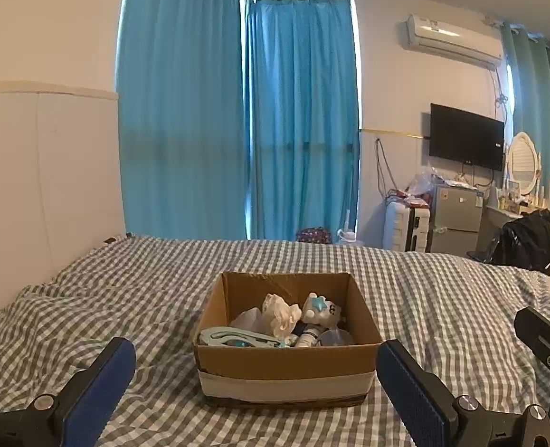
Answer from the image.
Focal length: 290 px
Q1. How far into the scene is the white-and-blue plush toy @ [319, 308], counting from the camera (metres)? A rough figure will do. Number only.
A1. 0.4

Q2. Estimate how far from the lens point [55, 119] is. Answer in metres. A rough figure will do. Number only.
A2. 0.6

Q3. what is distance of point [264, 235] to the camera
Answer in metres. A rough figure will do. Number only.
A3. 2.6

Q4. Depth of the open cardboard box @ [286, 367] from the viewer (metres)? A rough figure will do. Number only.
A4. 0.3

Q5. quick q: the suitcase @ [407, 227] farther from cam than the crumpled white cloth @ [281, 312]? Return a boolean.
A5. True

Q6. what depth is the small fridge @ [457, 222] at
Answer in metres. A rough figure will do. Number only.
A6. 1.8

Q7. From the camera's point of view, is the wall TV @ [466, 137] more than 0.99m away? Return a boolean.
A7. True

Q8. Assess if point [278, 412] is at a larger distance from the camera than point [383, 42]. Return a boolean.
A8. False

